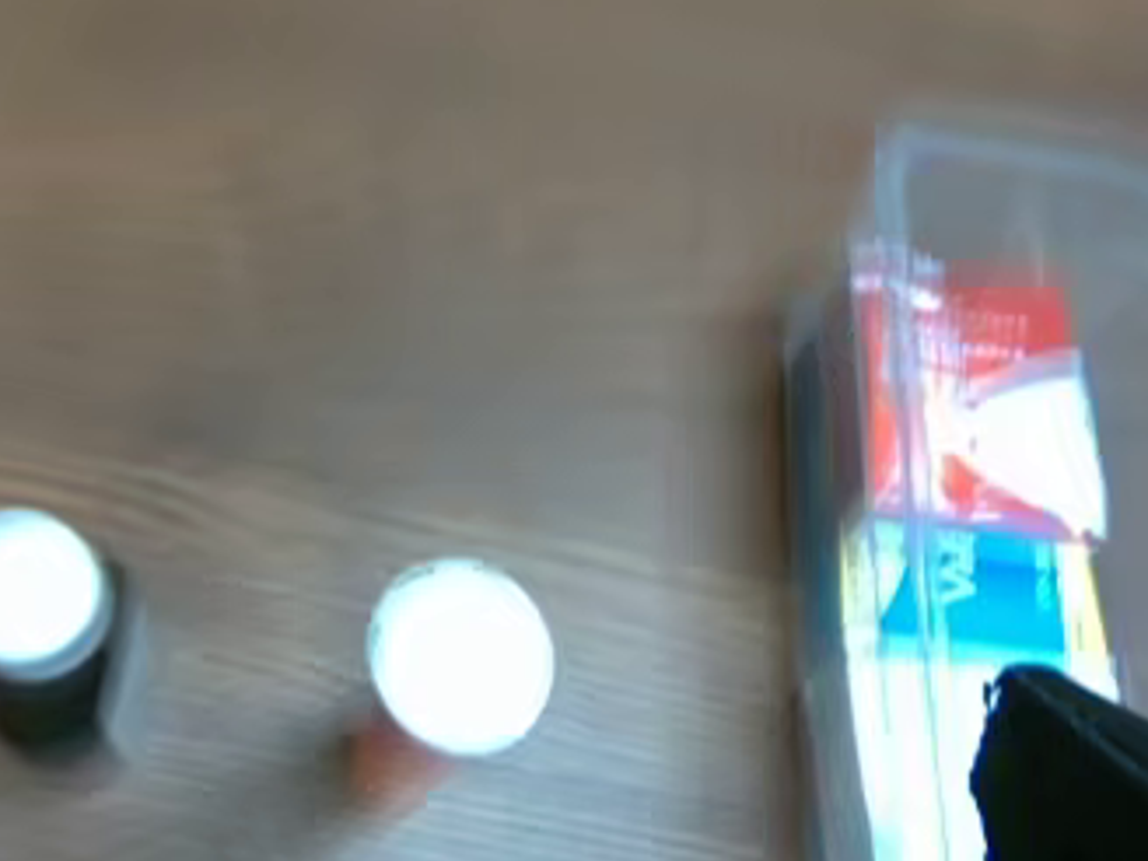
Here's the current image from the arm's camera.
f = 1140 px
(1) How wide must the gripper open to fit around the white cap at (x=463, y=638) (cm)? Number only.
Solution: 3.5
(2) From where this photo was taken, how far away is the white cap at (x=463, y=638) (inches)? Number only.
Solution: 8.6
